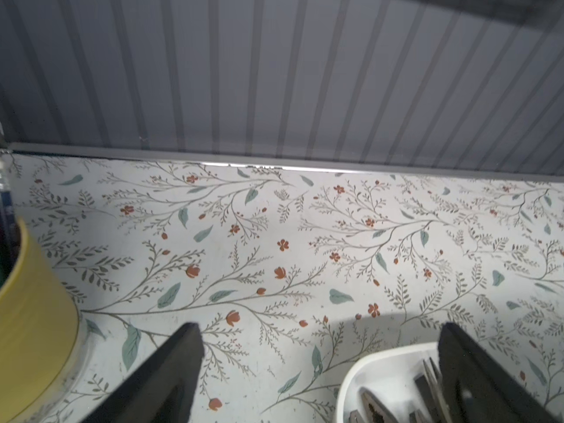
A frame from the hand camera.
<question>What is the single yellow pencil cup at (11,340)'s position relative to the fingertips, in the tool frame?
[A] left 189 mm / down 81 mm / forward 56 mm
[B] right 189 mm / up 81 mm / forward 56 mm
[C] right 189 mm / down 81 mm / forward 56 mm
[D] left 189 mm / up 81 mm / forward 56 mm</question>
<answer>[A] left 189 mm / down 81 mm / forward 56 mm</answer>
